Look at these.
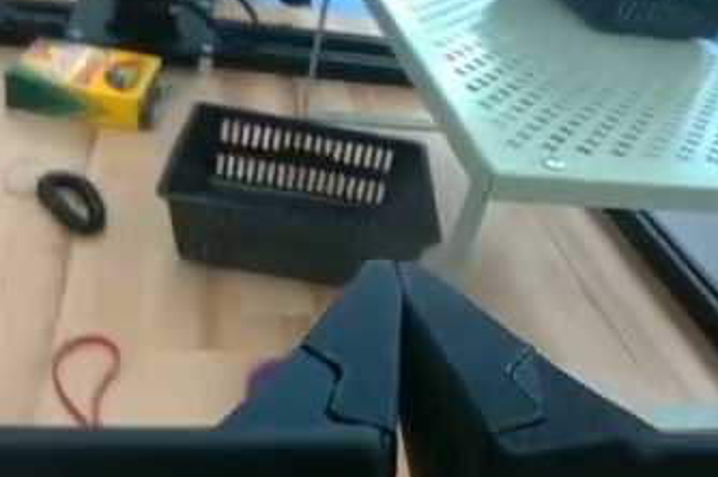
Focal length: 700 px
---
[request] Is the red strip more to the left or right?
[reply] left
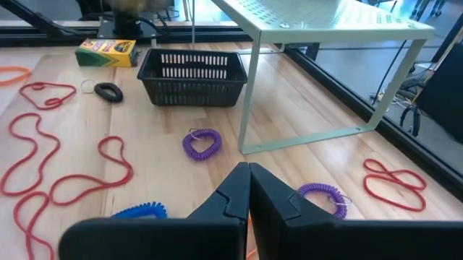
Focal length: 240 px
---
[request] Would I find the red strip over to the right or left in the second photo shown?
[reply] right
